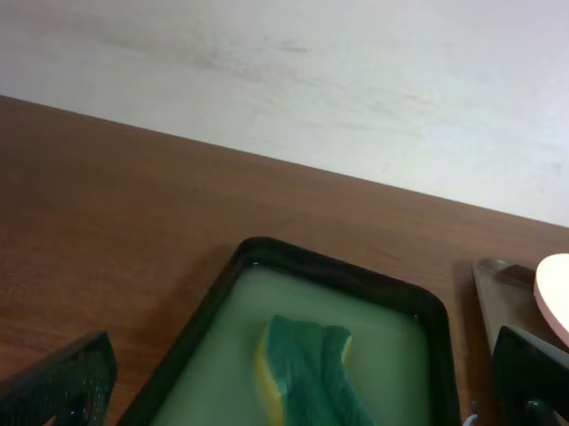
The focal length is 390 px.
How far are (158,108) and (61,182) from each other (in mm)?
215

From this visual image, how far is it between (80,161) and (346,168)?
1.243 feet

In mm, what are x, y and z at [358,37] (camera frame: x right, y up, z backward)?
(103, 244, -527)

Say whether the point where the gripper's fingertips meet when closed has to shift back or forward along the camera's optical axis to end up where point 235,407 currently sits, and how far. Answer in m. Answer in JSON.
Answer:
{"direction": "forward", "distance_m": 0.154}

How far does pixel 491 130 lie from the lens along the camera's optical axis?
22.45 inches

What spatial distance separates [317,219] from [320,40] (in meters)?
0.25

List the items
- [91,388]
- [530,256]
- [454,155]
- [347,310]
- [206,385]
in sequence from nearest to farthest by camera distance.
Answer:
1. [91,388]
2. [206,385]
3. [347,310]
4. [530,256]
5. [454,155]

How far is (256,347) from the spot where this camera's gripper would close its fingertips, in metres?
0.21

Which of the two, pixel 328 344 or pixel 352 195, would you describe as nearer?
pixel 328 344

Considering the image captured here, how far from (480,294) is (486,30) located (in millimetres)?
357

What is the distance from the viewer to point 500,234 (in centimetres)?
55.7

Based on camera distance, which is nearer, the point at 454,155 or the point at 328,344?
the point at 328,344

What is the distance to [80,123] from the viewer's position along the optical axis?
0.59 metres

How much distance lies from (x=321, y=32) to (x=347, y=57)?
0.05 m

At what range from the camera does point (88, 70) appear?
0.59m

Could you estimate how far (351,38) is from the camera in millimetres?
529

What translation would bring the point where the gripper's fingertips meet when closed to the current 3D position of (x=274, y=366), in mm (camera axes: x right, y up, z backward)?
(-11, -69, -163)

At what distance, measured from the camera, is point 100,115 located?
2.027ft

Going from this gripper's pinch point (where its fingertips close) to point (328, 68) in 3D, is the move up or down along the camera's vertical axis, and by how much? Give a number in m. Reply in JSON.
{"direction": "up", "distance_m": 0.243}

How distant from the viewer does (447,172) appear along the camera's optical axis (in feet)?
2.00

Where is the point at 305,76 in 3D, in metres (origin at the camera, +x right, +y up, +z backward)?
(0.031, 0.199, -0.560)

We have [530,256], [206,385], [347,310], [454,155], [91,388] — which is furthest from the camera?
[454,155]

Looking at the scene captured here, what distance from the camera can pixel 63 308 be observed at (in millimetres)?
295

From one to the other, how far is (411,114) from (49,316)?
513mm

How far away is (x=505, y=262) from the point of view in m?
0.49

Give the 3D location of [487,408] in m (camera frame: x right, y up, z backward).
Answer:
(0.159, -0.153, -0.288)

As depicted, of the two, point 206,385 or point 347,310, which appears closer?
point 206,385
